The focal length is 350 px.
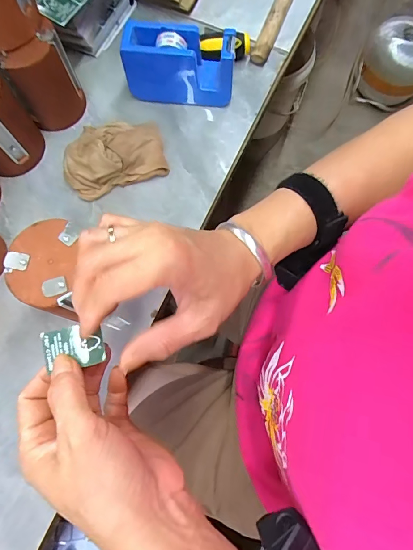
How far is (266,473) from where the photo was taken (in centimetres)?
36.3

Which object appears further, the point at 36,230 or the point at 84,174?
the point at 84,174

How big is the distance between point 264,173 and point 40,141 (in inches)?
34.76

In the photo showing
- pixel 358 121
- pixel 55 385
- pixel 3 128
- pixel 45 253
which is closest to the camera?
pixel 55 385

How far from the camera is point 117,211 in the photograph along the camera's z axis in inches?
16.69

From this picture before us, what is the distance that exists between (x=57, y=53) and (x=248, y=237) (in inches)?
11.66

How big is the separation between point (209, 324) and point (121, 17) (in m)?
0.474

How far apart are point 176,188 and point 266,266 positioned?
204mm

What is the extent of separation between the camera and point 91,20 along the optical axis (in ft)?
1.460

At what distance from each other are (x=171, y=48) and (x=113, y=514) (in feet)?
1.394

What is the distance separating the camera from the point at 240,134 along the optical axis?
449 millimetres

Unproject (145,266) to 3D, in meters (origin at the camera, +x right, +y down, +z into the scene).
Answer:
(-0.038, -0.005, 0.218)

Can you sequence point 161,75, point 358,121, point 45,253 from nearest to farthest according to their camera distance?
point 45,253, point 161,75, point 358,121

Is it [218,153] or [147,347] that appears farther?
[218,153]

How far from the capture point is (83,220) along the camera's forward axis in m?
0.422

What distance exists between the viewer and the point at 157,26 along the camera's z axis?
396 mm

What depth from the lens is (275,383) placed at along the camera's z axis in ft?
0.948

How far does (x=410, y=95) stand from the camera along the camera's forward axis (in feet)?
3.969

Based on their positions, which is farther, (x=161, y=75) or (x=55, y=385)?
(x=161, y=75)

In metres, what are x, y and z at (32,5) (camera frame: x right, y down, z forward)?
(-0.173, -0.268, 0.349)

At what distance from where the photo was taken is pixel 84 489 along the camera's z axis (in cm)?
19.5

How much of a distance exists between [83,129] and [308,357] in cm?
38.5

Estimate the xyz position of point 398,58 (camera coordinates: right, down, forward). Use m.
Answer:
(0.611, -0.691, 1.101)
